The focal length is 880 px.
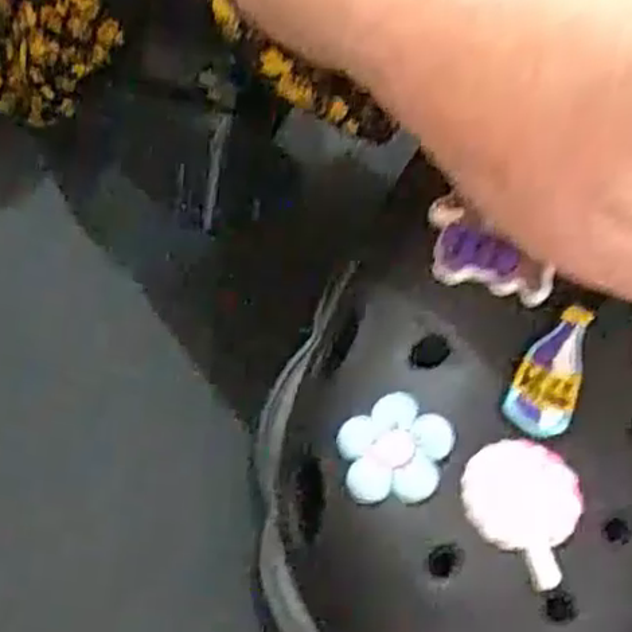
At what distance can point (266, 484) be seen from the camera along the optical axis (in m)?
0.216

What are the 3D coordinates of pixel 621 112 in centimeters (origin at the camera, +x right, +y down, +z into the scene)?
(5.1, -3.4, 15.9)

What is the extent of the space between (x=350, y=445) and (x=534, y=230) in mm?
58

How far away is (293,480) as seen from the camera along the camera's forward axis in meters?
0.201

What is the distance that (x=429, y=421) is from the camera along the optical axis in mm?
189

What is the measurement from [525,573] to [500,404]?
3.5 cm

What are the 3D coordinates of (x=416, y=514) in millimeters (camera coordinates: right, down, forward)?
(20, 41, 183)

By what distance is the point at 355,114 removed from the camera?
0.222 meters

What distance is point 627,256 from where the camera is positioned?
16.6 cm

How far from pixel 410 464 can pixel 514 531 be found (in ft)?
0.080

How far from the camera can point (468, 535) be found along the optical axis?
182mm

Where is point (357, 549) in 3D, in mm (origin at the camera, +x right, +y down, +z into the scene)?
(9, 50, 188)

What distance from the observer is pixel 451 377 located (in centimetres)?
19.6

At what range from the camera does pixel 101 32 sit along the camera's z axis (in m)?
0.244

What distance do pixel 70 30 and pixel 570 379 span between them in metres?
0.162

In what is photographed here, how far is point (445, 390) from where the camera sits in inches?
7.70
